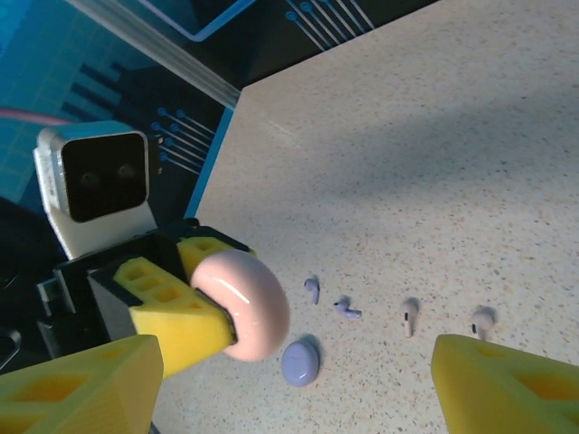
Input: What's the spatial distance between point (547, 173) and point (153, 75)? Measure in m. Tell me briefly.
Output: 0.765 meters
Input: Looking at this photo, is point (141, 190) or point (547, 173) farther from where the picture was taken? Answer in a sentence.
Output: Point (547, 173) is the farther one.
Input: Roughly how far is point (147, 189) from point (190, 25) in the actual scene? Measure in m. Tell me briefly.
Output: Around 0.642 meters, point to point.
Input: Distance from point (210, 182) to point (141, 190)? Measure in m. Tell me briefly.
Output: 0.608 meters
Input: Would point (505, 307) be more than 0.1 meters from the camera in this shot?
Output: Yes
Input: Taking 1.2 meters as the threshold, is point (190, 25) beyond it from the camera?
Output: No
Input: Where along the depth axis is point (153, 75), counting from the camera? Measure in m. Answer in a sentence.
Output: The depth is 0.781 meters.
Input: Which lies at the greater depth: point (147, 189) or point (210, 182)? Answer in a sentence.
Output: The more distant is point (210, 182).
